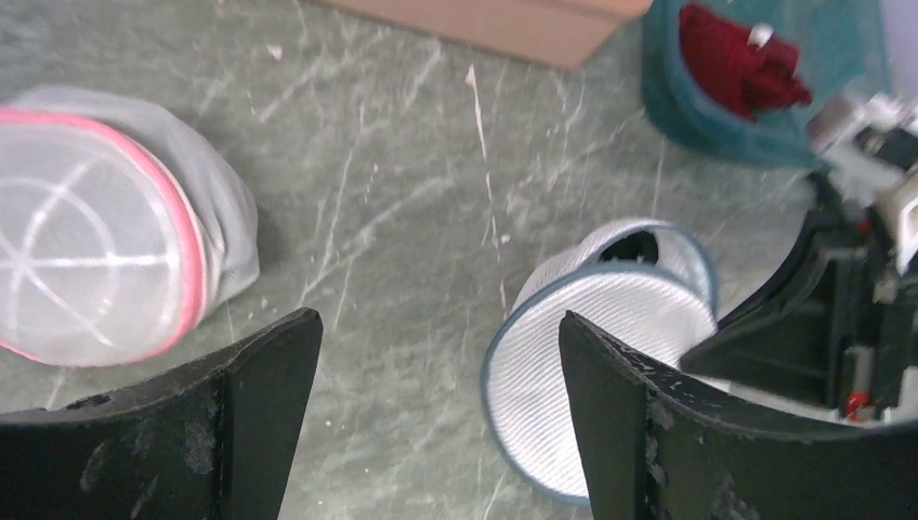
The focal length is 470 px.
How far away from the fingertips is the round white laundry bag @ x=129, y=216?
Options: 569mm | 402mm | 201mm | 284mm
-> 201mm
